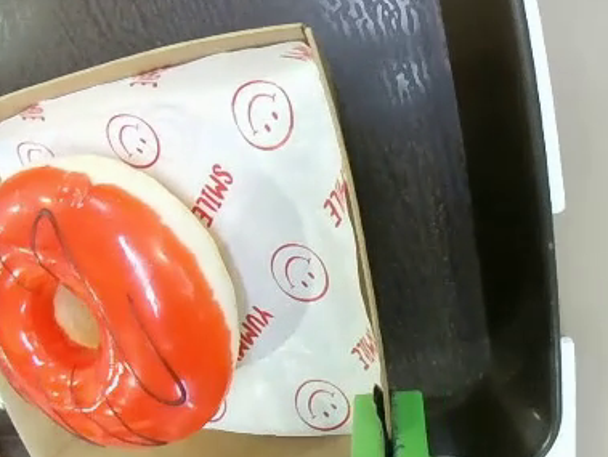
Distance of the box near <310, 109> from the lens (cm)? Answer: approximately 13.6 cm
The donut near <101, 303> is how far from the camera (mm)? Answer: approximately 135 mm
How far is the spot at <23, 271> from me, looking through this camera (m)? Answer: approximately 0.145 m
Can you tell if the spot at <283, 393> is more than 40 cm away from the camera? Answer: no
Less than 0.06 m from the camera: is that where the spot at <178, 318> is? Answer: no
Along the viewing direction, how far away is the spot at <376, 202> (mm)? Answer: approximately 178 mm
